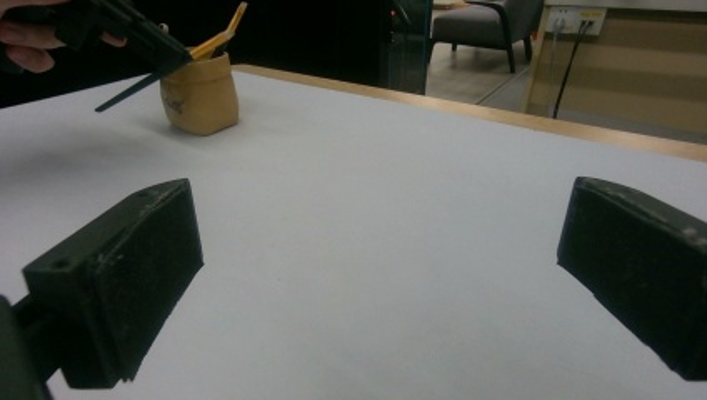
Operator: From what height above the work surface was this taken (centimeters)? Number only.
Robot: 15.6
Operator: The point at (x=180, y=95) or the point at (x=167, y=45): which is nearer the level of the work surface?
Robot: point at (x=180, y=95)
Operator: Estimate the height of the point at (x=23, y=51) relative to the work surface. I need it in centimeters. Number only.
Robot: 10.1
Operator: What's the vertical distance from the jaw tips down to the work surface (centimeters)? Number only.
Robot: 8.7
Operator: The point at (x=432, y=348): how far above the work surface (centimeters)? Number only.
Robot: 0.0
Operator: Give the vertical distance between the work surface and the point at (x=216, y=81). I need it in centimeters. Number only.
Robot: 5.6
